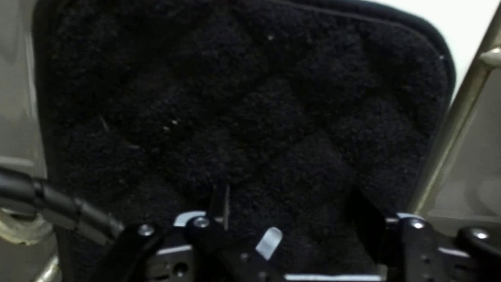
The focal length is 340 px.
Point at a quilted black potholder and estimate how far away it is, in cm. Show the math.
Pixel: (229, 115)
Edges: (42, 136), (435, 136)
Span in pixels = 435 − 42 = 393 px
Real span ≈ 17.2 cm
Depth = focal length × real span / span in pixels = 340 × 17.2 / 393 = 14.9 cm
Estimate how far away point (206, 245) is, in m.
0.109
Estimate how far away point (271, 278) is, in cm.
8.8
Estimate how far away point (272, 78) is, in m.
0.136
